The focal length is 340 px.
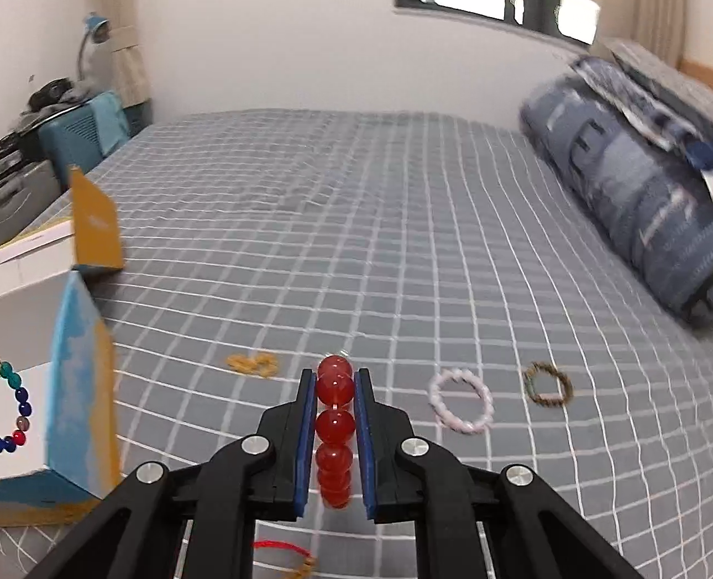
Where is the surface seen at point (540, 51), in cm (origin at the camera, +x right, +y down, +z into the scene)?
(63.6, -80.4, 81.6)

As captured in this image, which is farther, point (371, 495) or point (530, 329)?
point (530, 329)

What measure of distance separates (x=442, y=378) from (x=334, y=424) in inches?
10.05

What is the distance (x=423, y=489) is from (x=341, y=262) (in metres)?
0.457

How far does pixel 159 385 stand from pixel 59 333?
130 millimetres

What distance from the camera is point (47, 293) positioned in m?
0.265

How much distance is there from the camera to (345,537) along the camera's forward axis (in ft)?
0.714

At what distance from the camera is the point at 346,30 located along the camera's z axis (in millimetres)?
886

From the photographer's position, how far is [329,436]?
0.354 feet

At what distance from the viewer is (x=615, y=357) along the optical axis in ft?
1.155

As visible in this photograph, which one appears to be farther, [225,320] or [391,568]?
[225,320]

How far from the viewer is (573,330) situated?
1.310 ft

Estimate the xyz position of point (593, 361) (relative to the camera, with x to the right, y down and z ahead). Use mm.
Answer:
(306, 90, 353)

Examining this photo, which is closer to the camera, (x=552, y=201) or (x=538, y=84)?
(x=552, y=201)

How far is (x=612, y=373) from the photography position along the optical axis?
0.333 m

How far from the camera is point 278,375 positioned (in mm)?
339

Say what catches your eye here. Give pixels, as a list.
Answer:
- pale pink bracelet (461,400)

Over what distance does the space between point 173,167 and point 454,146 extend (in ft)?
2.653
